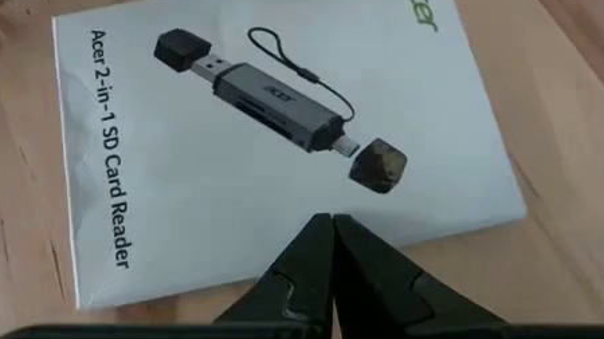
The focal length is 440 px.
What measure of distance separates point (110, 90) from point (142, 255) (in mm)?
43

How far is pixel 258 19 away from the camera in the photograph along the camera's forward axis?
11.1 centimetres

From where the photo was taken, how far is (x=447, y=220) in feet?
0.32

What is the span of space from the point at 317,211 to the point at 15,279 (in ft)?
0.24

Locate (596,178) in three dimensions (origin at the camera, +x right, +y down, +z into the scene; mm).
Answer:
(71, 2, 104)

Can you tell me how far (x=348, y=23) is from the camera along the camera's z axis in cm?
11.0

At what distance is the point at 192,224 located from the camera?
10.1 centimetres

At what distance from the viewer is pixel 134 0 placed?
118 millimetres

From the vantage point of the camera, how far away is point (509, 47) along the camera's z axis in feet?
0.36

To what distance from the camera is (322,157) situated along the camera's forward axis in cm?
10.2

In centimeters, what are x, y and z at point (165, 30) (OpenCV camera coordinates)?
(-3.6, -3.7, 11.4)

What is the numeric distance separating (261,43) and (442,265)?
0.07 m

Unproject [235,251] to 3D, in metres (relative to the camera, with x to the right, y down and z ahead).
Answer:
(-0.015, 0.019, 0.100)

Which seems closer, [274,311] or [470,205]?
[274,311]

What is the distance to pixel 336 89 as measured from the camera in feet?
0.35

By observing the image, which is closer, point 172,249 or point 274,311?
point 274,311

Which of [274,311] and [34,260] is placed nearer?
[274,311]

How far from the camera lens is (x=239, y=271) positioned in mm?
99

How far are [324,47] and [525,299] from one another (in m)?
0.07

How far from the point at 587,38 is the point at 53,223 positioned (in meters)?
0.14

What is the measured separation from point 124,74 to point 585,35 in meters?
0.12
